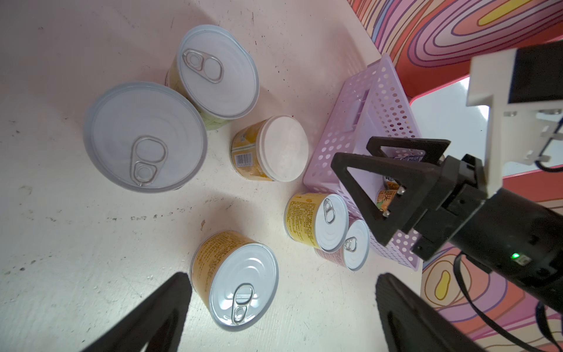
How far away is the silver-lidded can seen at (233, 268) from the hand's fingertips? A rough figure will do. Tell me briefly. 10 cm from the fingertips.
Operator question: is the yellow can seen at (315, 216) on the right of the gripper? Return a boolean. true
